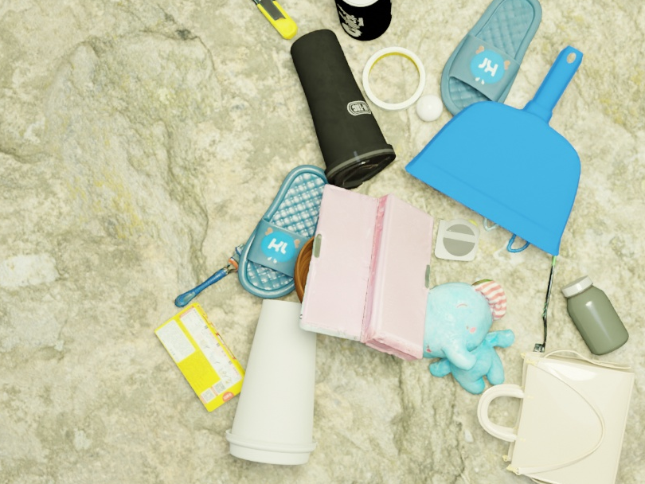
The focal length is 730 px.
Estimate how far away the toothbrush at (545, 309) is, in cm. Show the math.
Opposite edges: (557, 256), (538, 352)
Physical size parallel to the image plane ≈ 14.5 cm
Size in pixels = √((557 − 538)² + (352 − 256)²) = 98 px
Distance = focal length × physical size / size in pixels = 730 × 14.5 / 98 = 108.0 cm
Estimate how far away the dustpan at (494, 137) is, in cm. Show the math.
Opposite edges: (557, 56), (557, 255)
Physical size parallel to the image plane ≈ 27.6 cm
Size in pixels = 255 − 56 = 199 px
Distance = focal length × physical size / size in pixels = 730 × 27.6 / 199 = 101.2 cm
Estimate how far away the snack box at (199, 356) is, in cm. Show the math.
Opposite edges: (174, 315), (231, 398)
Physical size parallel to the image plane ≈ 15.4 cm
Size in pixels = √((231 − 174)² + (398 − 315)²) = 101 px
Distance = focal length × physical size / size in pixels = 730 × 15.4 / 101 = 111.3 cm
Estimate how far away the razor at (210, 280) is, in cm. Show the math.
Opposite edges: (174, 304), (243, 246)
Physical size parallel to the image plane ≈ 13.6 cm
Size in pixels = √((243 − 174)² + (304 − 246)²) = 90 px
Distance = focal length × physical size / size in pixels = 730 × 13.6 / 90 = 110.3 cm
